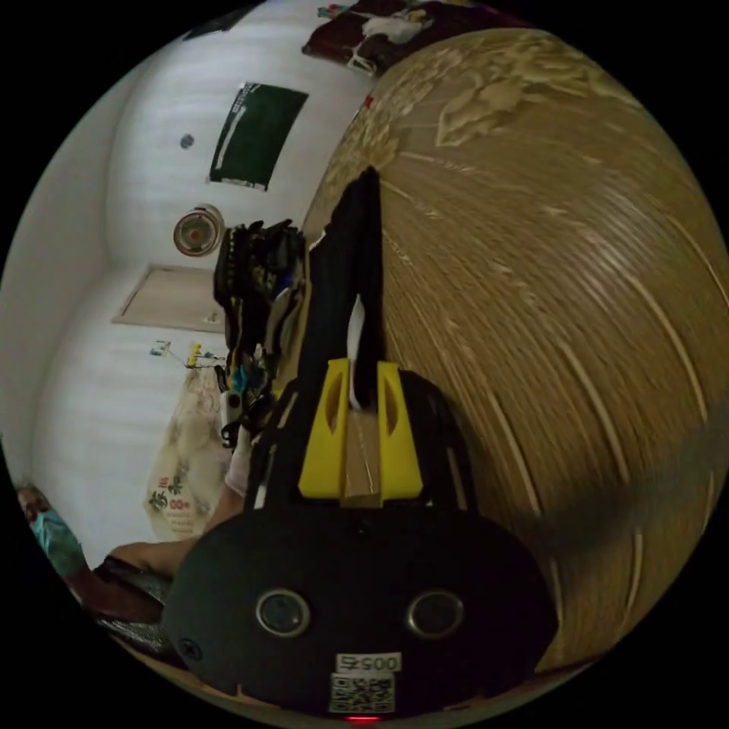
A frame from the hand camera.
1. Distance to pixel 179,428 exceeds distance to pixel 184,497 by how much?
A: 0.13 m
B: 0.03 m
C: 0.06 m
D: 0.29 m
D
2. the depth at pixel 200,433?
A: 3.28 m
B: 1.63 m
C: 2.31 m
B
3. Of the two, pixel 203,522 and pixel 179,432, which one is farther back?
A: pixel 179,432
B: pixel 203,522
A
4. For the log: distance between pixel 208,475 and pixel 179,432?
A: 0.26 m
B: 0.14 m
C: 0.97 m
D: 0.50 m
D
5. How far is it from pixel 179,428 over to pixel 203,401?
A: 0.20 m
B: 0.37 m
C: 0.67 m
B
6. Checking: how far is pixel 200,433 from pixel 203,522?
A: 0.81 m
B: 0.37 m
A
